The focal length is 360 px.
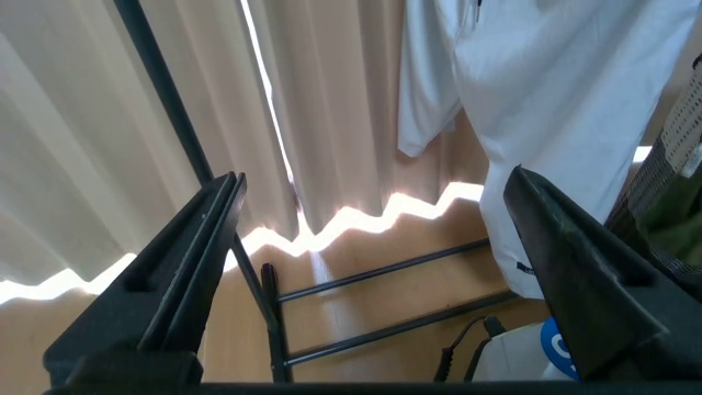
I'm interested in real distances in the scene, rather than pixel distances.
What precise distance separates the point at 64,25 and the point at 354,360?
86.0 centimetres

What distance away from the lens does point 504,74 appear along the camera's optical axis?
454mm

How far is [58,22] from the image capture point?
614 millimetres

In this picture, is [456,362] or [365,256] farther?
[365,256]

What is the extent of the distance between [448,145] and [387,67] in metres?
0.299

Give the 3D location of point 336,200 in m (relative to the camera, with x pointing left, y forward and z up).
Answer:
(0.028, 1.027, -0.010)

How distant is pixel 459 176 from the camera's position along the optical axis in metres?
1.050

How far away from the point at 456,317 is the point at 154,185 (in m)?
0.805

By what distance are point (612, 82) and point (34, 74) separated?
887mm

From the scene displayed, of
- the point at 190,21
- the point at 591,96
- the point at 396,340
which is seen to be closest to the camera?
the point at 591,96

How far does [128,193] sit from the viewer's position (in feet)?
2.847

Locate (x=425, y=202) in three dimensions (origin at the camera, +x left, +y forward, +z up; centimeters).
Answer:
(-24.0, 108.3, -1.7)

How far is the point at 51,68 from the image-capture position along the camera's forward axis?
649 mm

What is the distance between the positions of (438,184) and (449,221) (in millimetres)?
115

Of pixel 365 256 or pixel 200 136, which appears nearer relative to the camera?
pixel 200 136

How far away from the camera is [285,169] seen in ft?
2.914

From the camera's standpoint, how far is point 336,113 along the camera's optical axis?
2.766ft

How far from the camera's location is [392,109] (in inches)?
33.58

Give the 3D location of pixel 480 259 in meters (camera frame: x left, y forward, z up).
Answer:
(-0.365, 0.958, -0.170)

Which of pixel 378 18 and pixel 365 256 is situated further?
pixel 365 256

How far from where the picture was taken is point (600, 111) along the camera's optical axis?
37.6 centimetres

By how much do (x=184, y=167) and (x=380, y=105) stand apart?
46.9cm

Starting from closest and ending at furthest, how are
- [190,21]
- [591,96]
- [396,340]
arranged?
[591,96] → [190,21] → [396,340]
